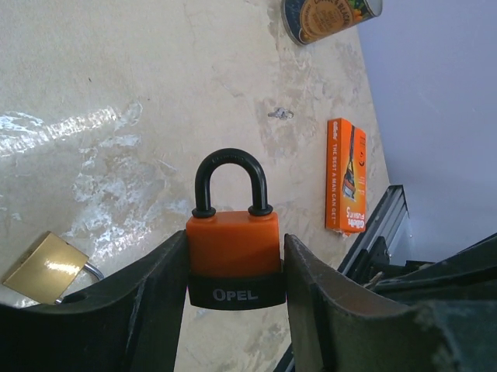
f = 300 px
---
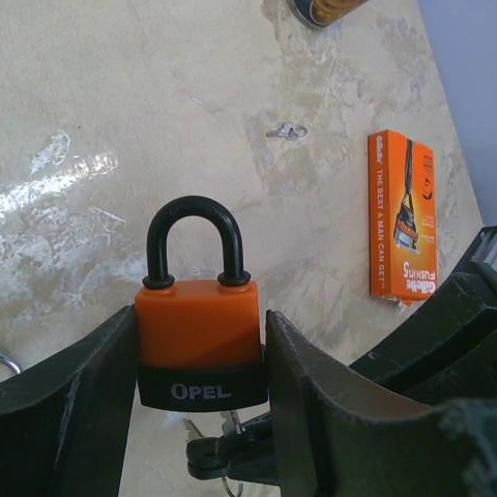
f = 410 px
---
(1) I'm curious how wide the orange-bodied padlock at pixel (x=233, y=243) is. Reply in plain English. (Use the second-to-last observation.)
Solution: Best guess: 4.1 cm.
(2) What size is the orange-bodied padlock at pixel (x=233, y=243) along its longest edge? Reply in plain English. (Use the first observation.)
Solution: I'd say 7.1 cm.
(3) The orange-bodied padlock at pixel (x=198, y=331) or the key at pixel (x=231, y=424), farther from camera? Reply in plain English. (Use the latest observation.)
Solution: The key, it's more distant.
